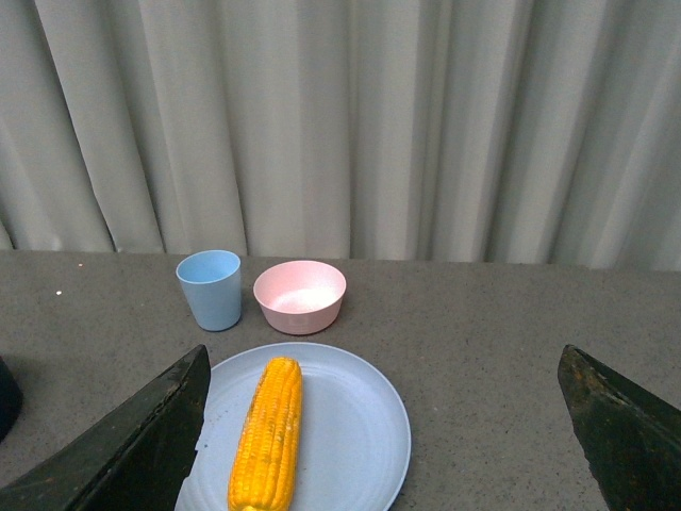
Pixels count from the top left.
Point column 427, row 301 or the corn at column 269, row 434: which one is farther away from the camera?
point column 427, row 301
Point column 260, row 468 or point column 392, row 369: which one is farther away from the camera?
point column 392, row 369
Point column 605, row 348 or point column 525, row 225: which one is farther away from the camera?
point column 525, row 225
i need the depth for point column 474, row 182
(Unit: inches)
24.8
